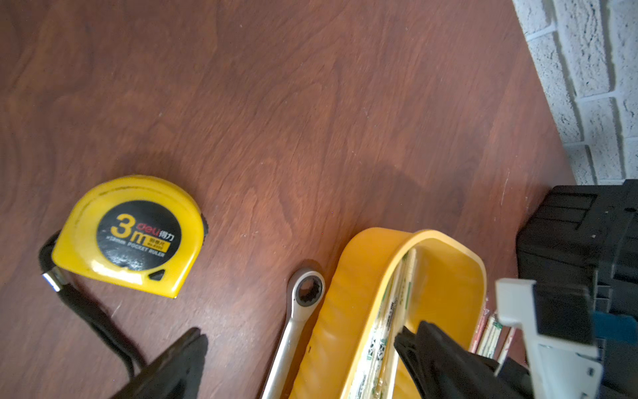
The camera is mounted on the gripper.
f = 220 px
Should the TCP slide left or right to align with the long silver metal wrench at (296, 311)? left
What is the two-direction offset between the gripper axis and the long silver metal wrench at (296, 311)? 0.6 in left and 2.8 in down
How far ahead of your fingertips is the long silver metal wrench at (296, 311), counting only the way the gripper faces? about 2.6 in
